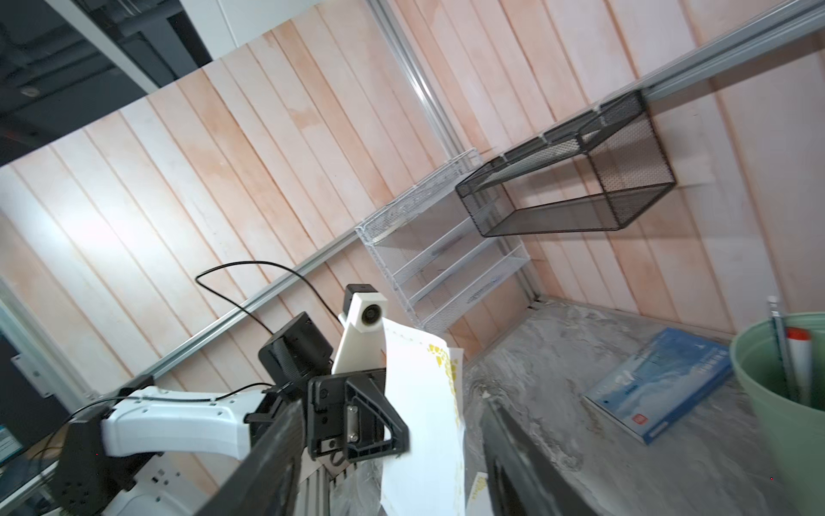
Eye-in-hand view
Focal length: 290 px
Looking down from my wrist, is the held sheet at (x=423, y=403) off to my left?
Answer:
Nope.
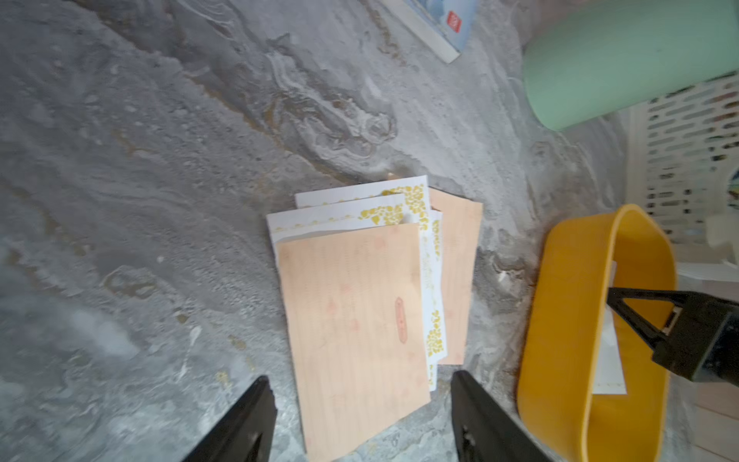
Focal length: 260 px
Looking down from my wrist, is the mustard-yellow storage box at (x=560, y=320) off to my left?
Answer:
Nope.
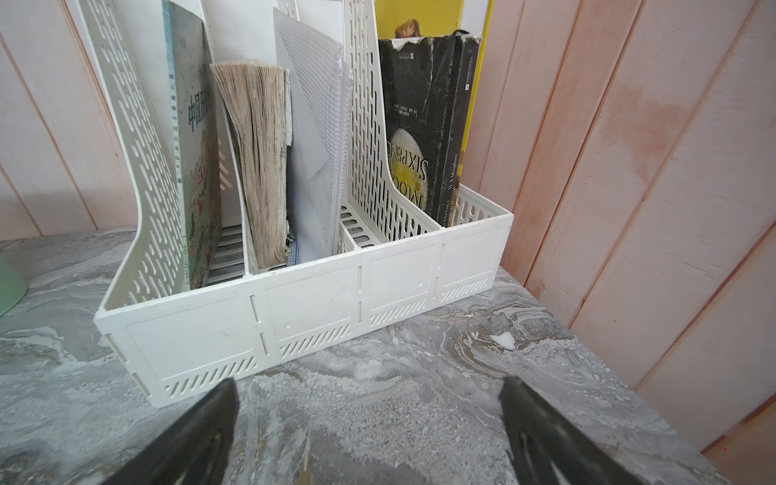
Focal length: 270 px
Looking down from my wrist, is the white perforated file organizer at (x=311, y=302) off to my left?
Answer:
Yep.
